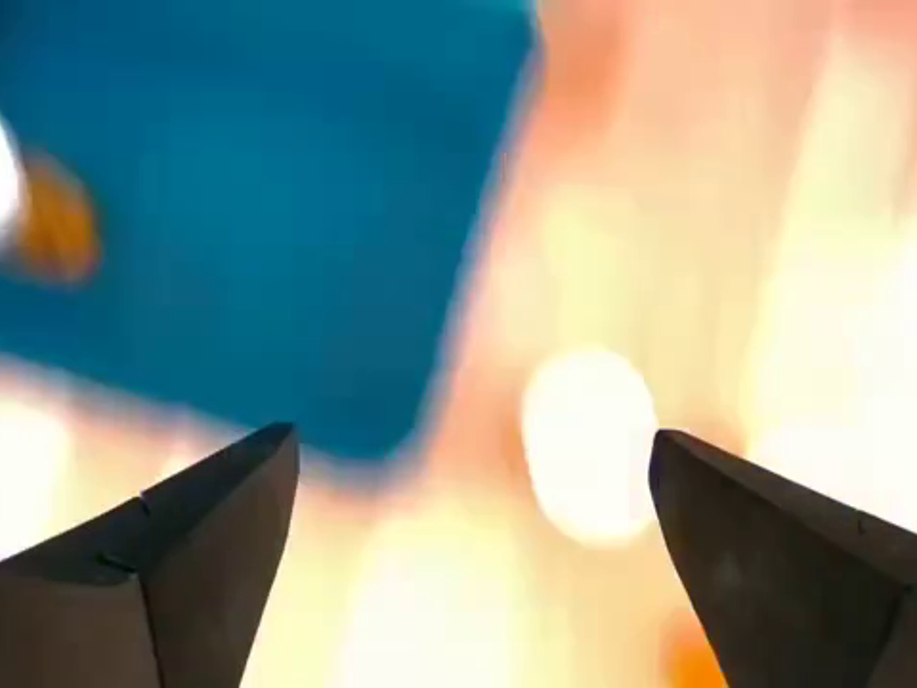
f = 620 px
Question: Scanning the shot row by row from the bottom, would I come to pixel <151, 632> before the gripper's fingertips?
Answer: Yes

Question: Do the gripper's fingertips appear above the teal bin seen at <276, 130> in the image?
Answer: No

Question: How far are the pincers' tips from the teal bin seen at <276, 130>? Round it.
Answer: About 23 cm

